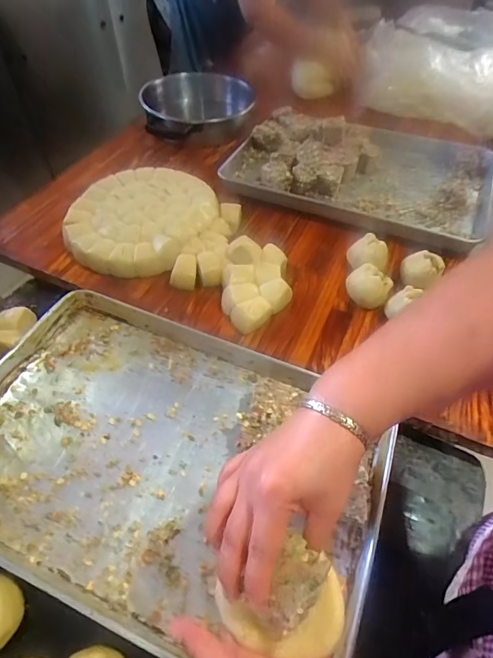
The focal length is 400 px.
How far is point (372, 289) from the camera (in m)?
0.70
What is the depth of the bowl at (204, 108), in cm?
114.9
